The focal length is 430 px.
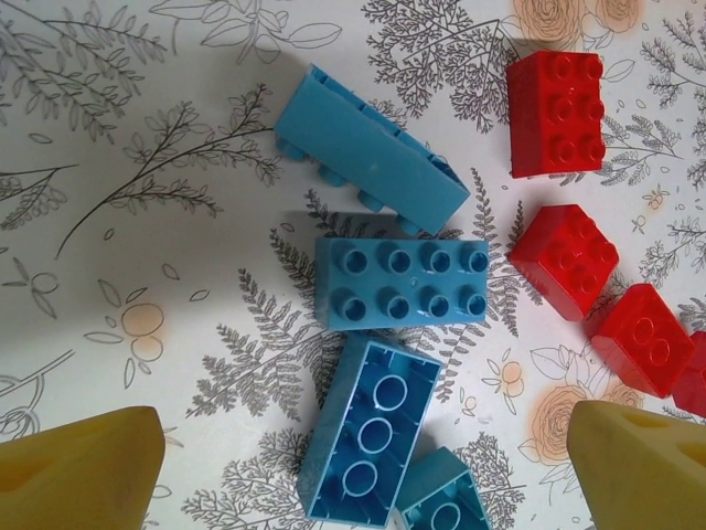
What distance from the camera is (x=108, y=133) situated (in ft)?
0.445

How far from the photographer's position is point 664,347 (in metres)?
0.199

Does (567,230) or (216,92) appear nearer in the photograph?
(216,92)

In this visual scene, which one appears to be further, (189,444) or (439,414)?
(439,414)

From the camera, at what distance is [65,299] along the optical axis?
0.135 metres

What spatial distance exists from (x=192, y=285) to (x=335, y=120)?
7.4 centimetres

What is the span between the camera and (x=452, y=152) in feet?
0.584

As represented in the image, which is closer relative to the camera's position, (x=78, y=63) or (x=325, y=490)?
(x=78, y=63)

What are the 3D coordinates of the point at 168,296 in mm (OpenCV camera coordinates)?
(-64, 10, 145)

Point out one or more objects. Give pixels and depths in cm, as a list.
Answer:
- stud-up brick (402, 284): 15.3 cm

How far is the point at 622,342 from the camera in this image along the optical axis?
18.8 cm

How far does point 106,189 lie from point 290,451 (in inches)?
4.47

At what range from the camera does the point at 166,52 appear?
0.458 feet

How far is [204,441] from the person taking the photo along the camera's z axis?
0.153 meters

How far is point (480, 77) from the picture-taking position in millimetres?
180

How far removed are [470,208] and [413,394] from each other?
8.1 cm

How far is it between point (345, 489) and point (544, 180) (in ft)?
0.506

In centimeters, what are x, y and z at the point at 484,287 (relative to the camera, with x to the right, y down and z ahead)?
(4.9, 0.8, 16.5)
